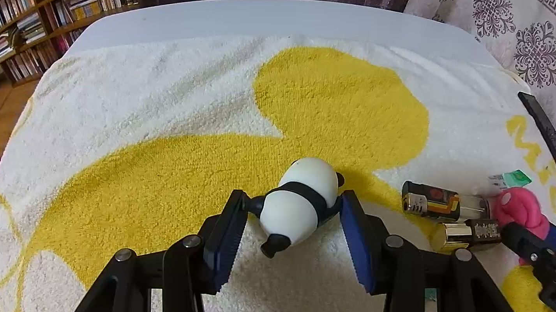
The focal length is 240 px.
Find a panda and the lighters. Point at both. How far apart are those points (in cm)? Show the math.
Panda: at (302, 204), depth ≈ 10.0 cm
Lighters: at (446, 204), depth ≈ 13.4 cm
Offset across the image ≈ 10.2 cm
Depth offset = 13.4 - 10.0 = 3.4 cm
Total distance = √(offset across the image² + depth offset²) = √(10.2² + 3.4²) = 10.8 cm
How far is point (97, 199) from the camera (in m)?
0.112
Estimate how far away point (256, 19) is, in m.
0.276
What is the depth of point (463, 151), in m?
0.178
